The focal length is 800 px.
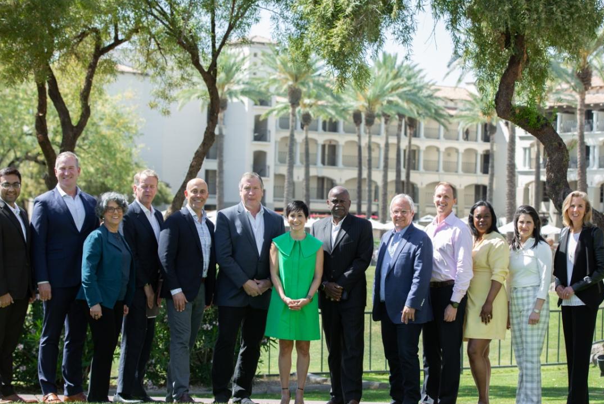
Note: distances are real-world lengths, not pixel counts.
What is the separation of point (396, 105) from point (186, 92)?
14.4 m

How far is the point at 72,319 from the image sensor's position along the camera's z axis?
303 inches

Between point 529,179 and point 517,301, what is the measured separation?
63.6 m

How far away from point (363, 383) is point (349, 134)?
67.8m

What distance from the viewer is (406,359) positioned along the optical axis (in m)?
7.82

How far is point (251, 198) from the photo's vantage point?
26.3 ft

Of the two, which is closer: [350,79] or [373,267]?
[350,79]

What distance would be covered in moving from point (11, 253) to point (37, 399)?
4.77ft

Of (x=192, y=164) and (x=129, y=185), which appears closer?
(x=192, y=164)

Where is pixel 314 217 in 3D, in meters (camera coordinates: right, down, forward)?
(0.90, 1.10, 55.56)

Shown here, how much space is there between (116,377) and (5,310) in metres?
5.16

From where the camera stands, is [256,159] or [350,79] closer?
[350,79]

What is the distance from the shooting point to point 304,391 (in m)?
11.5

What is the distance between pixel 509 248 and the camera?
26.0 ft

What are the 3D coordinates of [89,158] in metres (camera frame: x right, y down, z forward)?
(-10.24, -2.12, 38.44)

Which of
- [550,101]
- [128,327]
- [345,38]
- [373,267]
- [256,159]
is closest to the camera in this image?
[128,327]

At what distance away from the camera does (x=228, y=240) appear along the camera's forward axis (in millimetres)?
8005

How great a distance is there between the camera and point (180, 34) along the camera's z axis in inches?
570

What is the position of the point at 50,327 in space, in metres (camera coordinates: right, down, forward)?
(-2.41, 1.20, 7.63)

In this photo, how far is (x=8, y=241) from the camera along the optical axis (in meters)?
7.50

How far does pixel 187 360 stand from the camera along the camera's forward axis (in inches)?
313

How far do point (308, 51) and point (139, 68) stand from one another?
19.2ft

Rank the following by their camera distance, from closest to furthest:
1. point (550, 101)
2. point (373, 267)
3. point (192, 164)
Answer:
point (192, 164) < point (373, 267) < point (550, 101)
